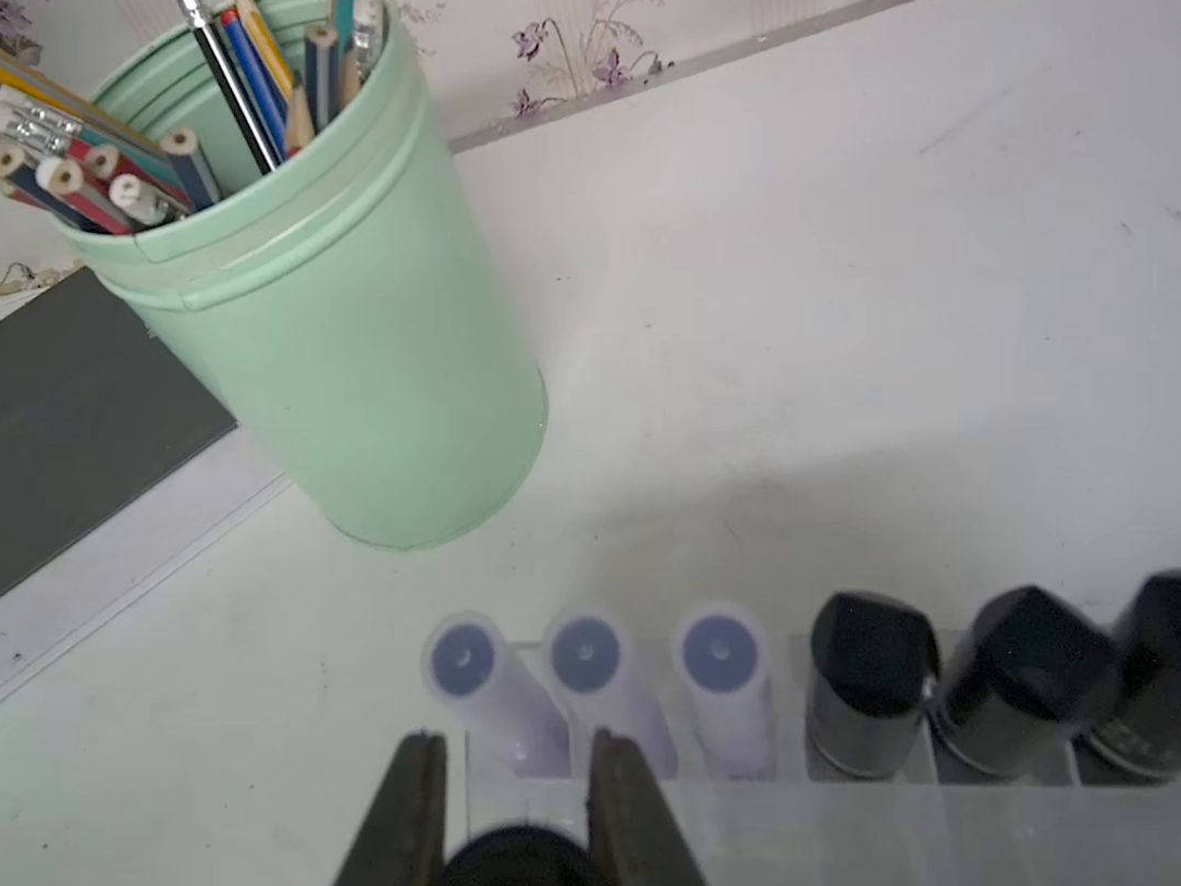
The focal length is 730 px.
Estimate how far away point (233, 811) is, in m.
0.242
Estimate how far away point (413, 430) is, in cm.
23.1
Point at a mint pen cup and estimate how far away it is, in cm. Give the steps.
Location: (320, 296)
Endpoints: (164, 340), (472, 222)
Size in pixels = sqrt((472 - 164)^2 + (340 - 222)^2) = 330 px
True size ≈ 9.1 cm
Distance from the camera = focal length * true size / size in pixels = 730 * 9.1 / 330 = 20.1 cm
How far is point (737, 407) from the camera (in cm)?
27.7
